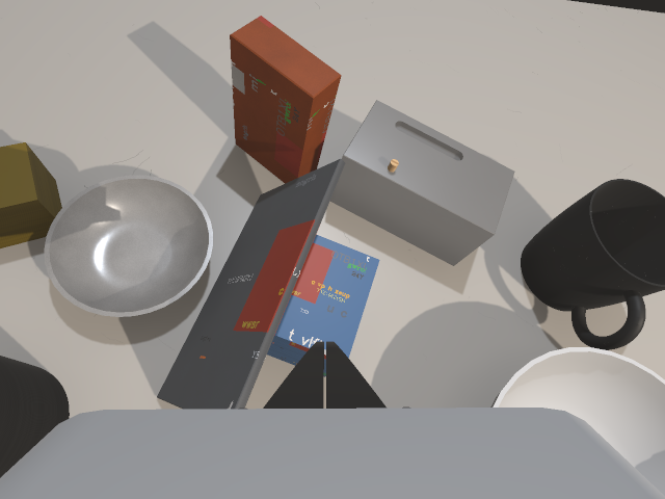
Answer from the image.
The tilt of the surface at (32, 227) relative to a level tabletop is 90 deg.
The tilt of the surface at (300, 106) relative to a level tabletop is 90 deg.
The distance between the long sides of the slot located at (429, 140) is 1 cm.
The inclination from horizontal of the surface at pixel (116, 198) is 53 deg.
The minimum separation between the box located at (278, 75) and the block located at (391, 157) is 2 cm.
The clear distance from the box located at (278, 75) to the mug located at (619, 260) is 20 cm.
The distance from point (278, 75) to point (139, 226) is 15 cm.
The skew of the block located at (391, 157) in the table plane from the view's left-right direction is 26 deg.
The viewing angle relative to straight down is 26 deg.
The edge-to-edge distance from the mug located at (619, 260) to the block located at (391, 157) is 5 cm.
